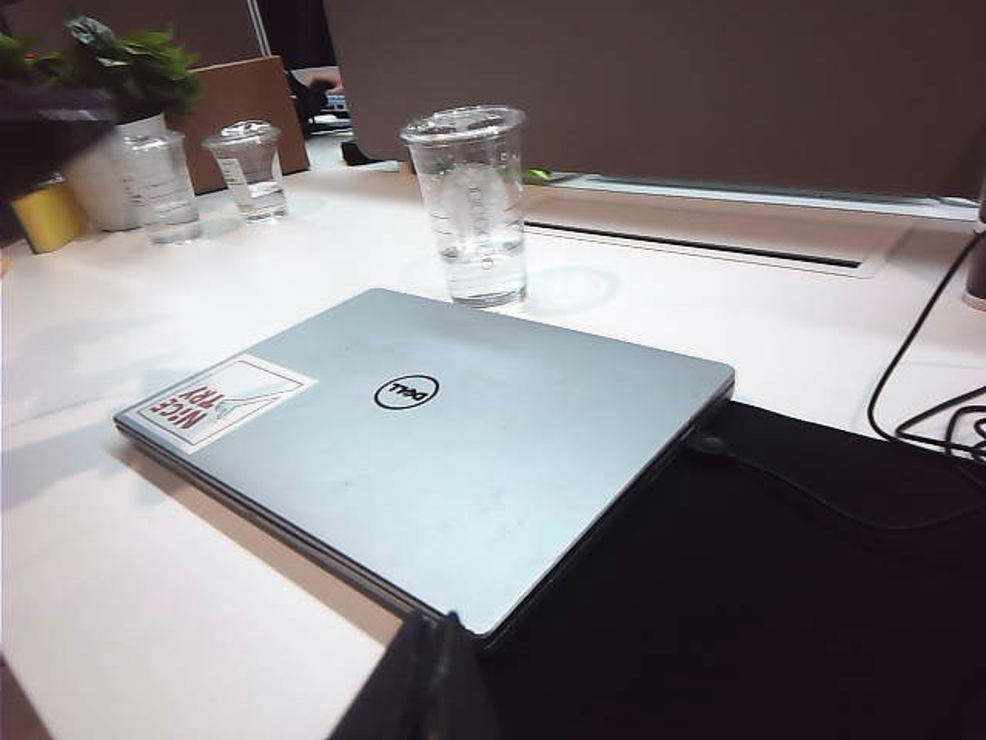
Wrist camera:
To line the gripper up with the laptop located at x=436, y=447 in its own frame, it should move 3.0 centimeters to the left and 14.8 centimeters down.
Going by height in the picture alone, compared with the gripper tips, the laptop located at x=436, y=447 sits higher.
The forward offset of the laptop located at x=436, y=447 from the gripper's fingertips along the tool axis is 23.1 centimeters.
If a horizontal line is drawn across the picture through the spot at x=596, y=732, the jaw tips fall above it.
